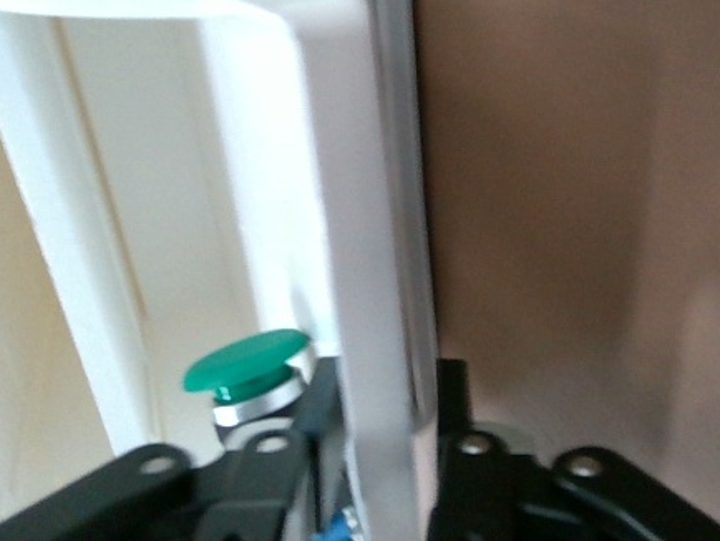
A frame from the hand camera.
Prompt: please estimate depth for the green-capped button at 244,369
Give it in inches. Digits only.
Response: 7.6

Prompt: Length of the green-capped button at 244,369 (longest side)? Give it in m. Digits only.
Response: 0.036

